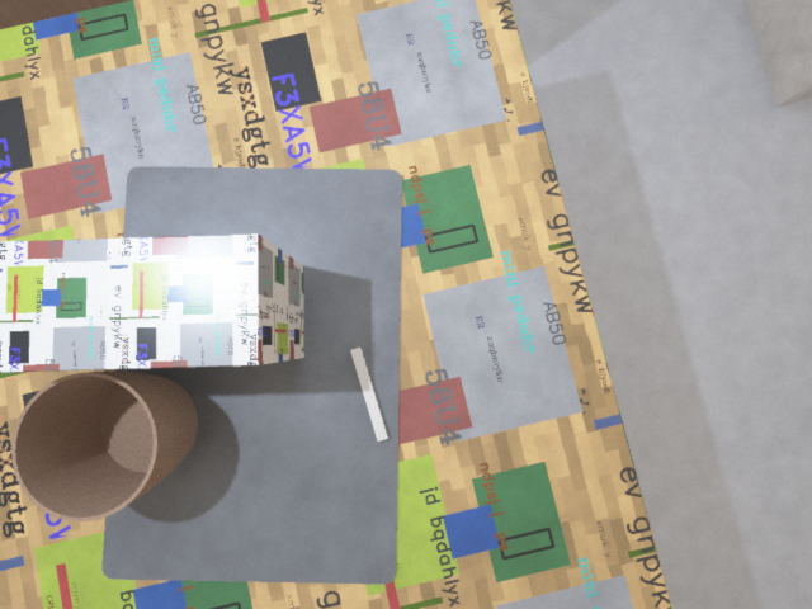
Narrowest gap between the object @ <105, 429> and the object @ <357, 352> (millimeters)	188 millimetres
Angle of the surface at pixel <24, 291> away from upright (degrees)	90°
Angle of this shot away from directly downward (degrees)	5°
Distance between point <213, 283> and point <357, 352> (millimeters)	195 millimetres
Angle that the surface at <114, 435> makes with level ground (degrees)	0°
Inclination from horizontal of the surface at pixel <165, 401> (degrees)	86°
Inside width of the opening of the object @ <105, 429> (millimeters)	128 millimetres
